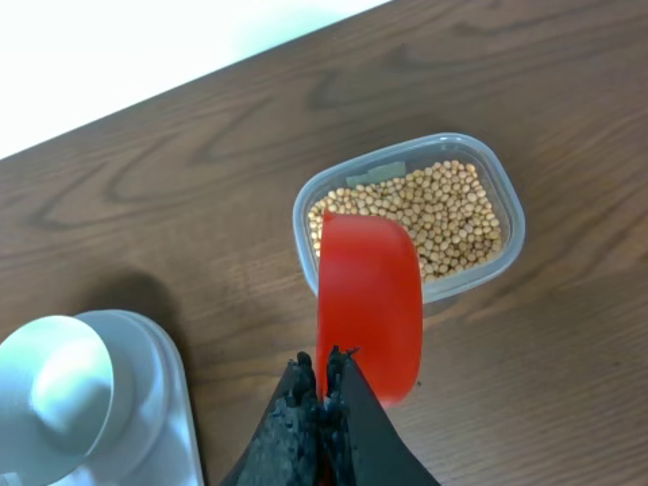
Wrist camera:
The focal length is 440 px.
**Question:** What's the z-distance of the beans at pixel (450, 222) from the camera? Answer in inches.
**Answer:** ~13.4 inches

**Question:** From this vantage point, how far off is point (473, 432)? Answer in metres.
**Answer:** ~0.333 metres

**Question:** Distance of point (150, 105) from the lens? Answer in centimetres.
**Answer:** ~49.5 centimetres

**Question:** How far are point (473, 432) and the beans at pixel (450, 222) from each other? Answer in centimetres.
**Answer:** ~16.0 centimetres

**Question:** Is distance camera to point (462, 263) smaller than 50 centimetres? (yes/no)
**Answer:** Yes

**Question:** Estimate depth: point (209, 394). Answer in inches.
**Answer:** ~14.7 inches

